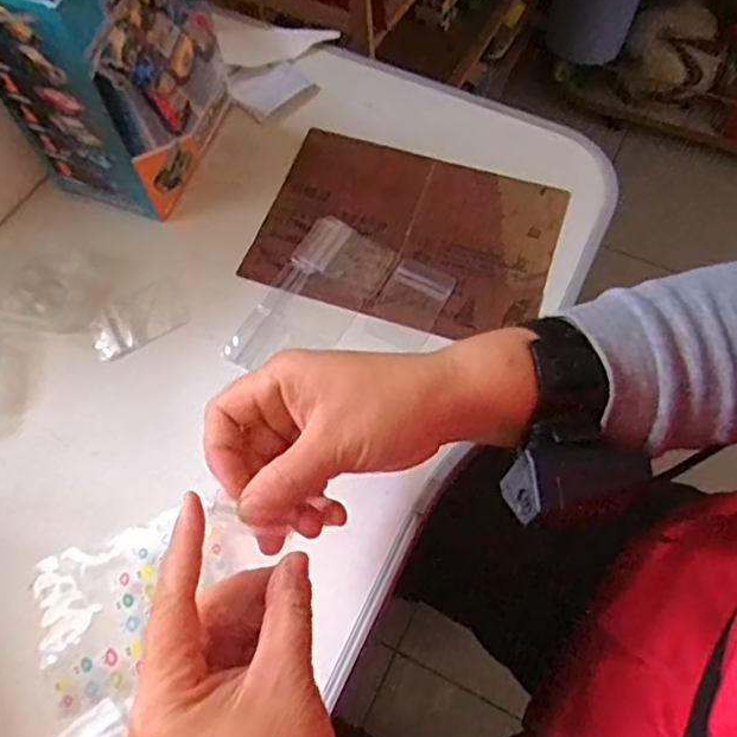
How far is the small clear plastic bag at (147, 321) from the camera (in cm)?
43.4
